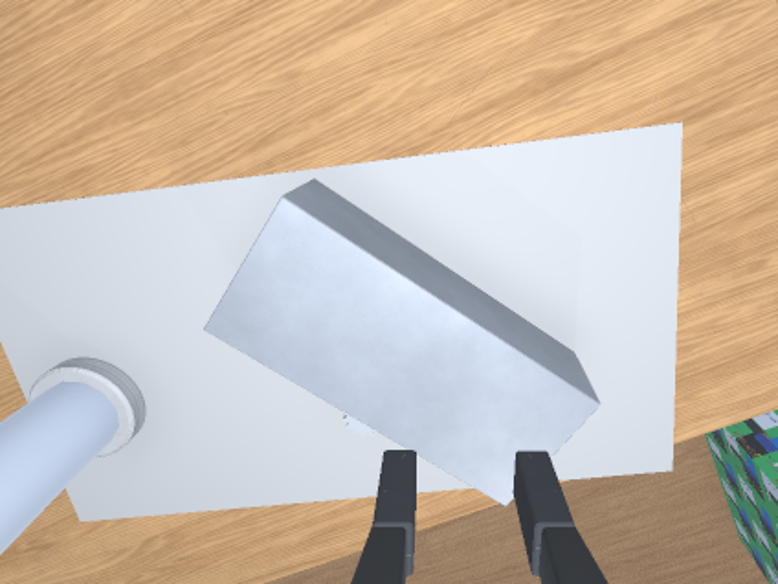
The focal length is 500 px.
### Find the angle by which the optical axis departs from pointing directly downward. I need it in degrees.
22

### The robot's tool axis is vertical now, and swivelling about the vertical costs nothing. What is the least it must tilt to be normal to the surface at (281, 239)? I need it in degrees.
0

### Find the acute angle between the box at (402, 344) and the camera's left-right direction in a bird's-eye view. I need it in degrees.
33

